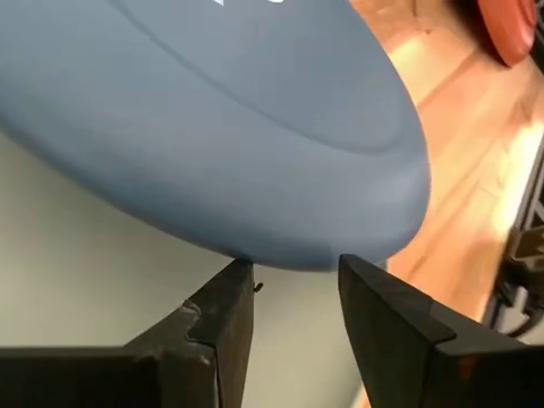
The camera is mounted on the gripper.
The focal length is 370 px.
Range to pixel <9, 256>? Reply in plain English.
The camera is separated from pixel <9, 256> by 111mm.
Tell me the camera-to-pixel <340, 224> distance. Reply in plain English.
The distance from the camera to pixel <340, 224> is 106mm.
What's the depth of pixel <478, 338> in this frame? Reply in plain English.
Looking through the camera, pixel <478, 338> is about 59mm away.
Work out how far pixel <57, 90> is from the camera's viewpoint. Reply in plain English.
Measured from the camera, pixel <57, 90> is 74mm away.
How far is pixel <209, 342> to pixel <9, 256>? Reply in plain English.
Measured point to point, pixel <209, 342> and pixel <9, 256> are 90mm apart.
